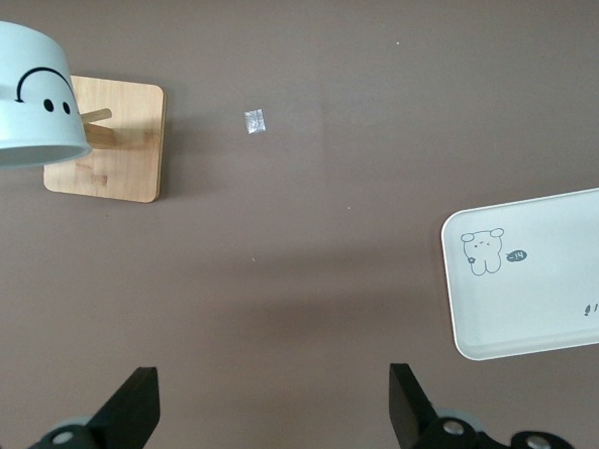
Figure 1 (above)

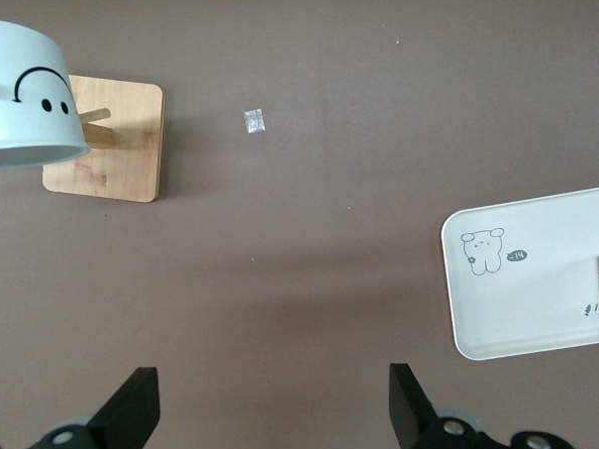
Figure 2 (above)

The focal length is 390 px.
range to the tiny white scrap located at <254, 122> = 530mm
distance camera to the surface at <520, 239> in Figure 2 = 534mm
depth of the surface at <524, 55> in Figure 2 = 508mm
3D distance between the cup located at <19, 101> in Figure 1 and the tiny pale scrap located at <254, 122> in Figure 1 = 303mm
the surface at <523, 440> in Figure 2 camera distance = 97mm
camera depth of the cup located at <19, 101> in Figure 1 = 264mm
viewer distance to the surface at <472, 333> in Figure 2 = 550mm
